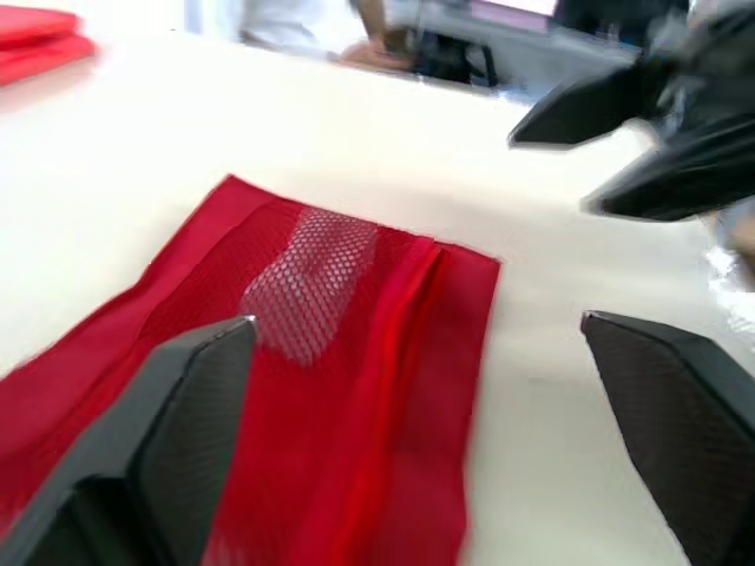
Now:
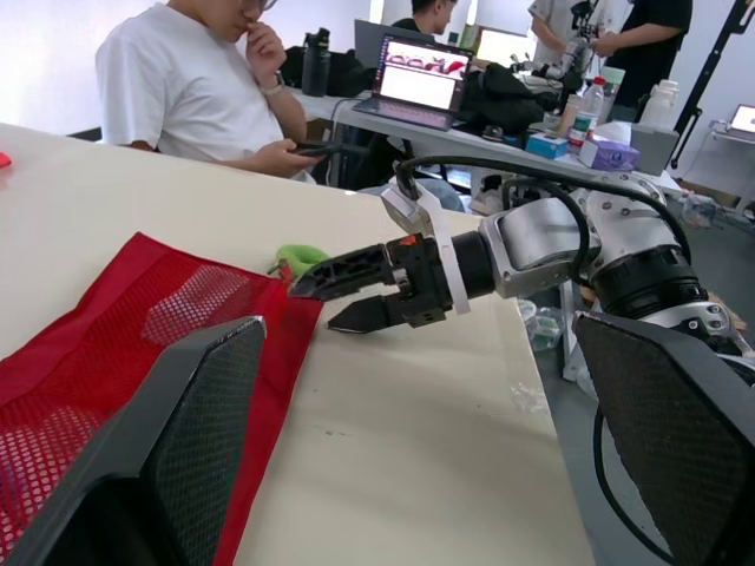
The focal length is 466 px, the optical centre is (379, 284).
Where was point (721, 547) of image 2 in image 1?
on the gripper
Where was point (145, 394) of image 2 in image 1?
on the gripper
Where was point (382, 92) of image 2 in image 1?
out of view
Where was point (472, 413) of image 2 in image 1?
hidden
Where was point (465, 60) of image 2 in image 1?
out of view
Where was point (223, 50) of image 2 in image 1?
out of view
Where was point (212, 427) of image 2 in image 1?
on the gripper
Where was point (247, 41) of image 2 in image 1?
out of view
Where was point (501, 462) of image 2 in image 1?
out of view
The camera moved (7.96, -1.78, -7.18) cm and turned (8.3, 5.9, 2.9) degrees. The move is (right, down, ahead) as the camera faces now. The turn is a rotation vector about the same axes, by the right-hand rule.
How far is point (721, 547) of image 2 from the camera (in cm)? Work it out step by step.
Match in image 1: it moves with the camera, so can't triangulate
Depth ≈ 6.3 cm
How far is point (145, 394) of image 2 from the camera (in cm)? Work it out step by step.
Match in image 1: it moves with the camera, so can't triangulate
Depth ≈ 6.7 cm
